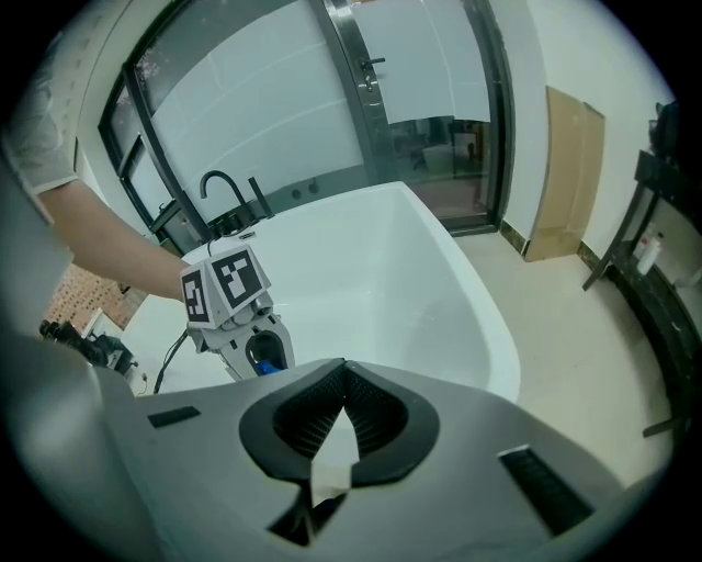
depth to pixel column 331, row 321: 74.4 cm.
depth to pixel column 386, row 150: 76.3 cm.
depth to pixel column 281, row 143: 77.7 cm.
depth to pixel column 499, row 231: 93.1 cm.
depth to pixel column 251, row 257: 18.6 cm.
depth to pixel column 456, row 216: 98.0 cm.
